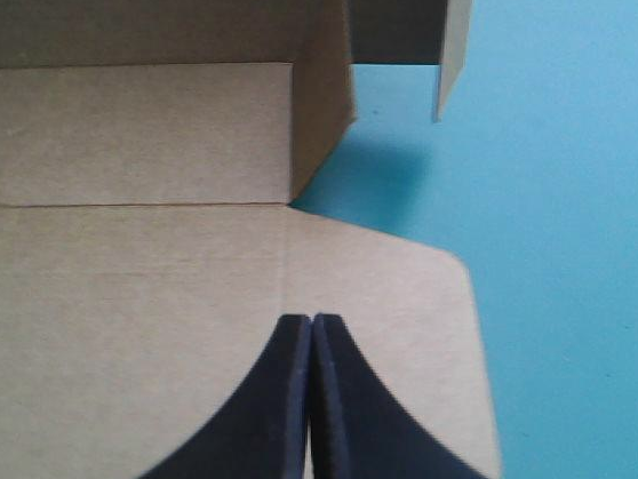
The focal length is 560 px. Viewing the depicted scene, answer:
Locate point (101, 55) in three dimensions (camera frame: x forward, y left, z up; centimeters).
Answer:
(35.7, 14.1, 11.9)

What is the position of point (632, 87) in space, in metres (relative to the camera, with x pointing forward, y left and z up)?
(0.389, -0.214, 0.104)

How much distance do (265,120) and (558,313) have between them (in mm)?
199

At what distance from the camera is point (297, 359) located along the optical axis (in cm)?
9.8

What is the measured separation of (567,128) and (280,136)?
18.4cm

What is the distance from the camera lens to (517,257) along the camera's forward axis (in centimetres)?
31.0

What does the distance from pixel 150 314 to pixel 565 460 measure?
0.200 m

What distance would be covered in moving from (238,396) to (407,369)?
0.646 feet

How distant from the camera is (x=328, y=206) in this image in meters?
0.326

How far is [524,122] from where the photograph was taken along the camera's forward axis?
0.367 meters

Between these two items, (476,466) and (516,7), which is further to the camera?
(516,7)

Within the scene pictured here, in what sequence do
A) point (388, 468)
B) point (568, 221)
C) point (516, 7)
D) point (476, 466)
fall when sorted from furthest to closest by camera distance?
point (516, 7) → point (568, 221) → point (476, 466) → point (388, 468)

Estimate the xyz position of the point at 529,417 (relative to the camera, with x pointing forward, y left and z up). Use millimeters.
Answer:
(264, -95, -80)

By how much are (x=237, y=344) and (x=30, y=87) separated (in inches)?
8.87

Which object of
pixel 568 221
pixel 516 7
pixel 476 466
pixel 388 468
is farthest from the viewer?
pixel 516 7

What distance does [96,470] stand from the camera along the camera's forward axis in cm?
24.3

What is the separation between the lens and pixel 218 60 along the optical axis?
14.46 inches

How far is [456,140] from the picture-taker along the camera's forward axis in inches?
14.09

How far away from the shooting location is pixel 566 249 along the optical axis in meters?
0.315

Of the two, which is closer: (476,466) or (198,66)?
(476,466)

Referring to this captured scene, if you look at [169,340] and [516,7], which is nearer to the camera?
[169,340]

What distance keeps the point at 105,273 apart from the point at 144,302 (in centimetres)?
2.8

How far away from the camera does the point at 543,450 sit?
256 millimetres
